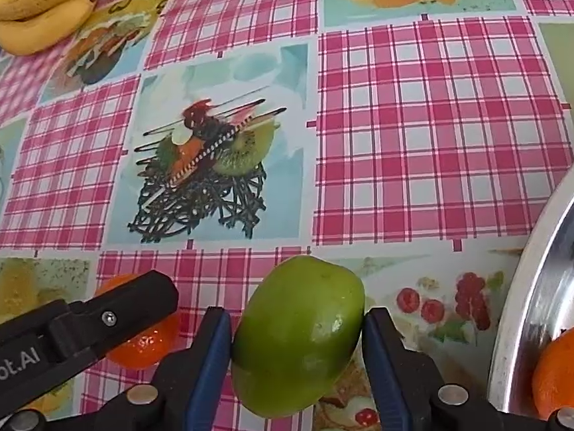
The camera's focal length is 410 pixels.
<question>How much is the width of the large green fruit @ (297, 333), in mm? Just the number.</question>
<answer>34</answer>
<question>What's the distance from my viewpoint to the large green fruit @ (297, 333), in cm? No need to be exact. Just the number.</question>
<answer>11</answer>
